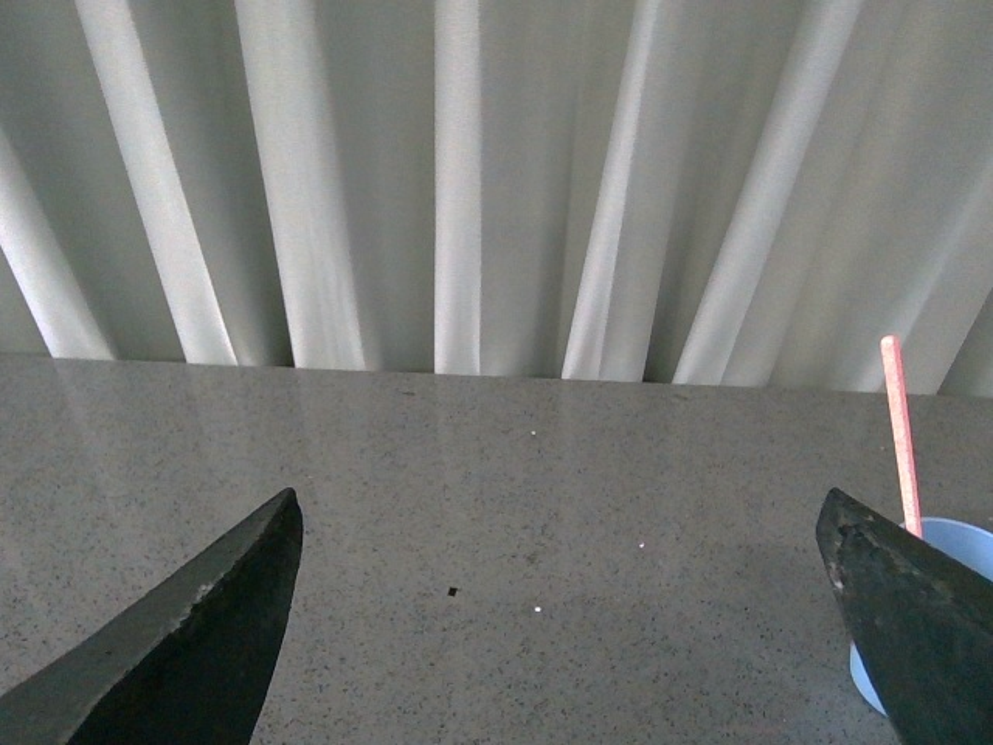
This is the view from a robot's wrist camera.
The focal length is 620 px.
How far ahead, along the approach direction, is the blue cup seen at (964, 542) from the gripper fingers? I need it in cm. The blue cup seen at (964, 542): 16.8 cm.
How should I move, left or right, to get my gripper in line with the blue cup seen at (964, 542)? right
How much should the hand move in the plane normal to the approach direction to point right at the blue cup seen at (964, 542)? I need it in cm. Shift 24.7 cm right and 17.4 cm down.
